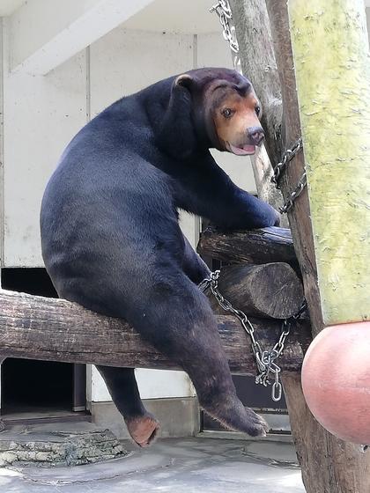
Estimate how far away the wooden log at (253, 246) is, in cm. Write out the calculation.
Edges: (198, 243), (294, 246)
True span ≈ 38.0 cm
Span in pixels = √((294 − 198)² + (246 − 243)²) = 96 px
Focal length ≈ 1470 px
Distance = focal length × true span / span in pixels = 1470 × 38.0 / 96 = 581.9 cm
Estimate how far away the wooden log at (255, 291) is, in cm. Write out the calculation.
Edges: (218, 288), (303, 288)
True span ≈ 32.1 cm
Span in pixels = 303 − 218 = 85 px
Distance = focal length × true span / span in pixels = 1470 × 32.1 / 85 = 555.1 cm
